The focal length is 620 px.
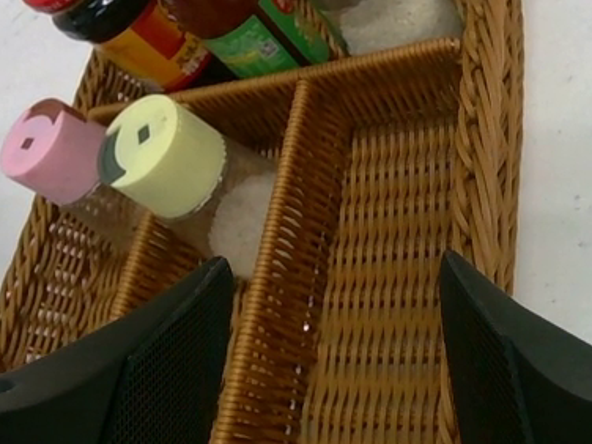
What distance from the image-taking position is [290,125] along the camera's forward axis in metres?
0.31

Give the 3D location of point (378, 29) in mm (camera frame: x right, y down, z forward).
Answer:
(40, -94, 295)

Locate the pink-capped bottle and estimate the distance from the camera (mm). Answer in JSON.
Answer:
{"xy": [51, 151], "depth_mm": 314}

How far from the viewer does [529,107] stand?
305mm

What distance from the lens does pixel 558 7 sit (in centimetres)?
31.9

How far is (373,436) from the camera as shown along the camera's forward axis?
0.28 meters

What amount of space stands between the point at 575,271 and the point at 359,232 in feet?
0.36

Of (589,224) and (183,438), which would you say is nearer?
(183,438)

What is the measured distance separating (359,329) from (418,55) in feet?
0.44

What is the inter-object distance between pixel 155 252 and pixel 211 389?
0.719 ft

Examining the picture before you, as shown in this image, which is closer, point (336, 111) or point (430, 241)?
point (430, 241)

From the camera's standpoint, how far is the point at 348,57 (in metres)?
0.33

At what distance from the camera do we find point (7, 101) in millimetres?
627

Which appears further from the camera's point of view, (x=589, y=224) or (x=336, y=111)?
(x=336, y=111)

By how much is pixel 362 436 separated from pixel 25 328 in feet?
0.72

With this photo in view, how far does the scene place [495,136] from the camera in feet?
0.79

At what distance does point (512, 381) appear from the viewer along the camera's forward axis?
0.258ft

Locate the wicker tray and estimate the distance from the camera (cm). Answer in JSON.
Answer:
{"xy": [383, 276], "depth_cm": 30.5}

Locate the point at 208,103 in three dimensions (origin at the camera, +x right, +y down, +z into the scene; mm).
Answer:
(-50, -68, 359)
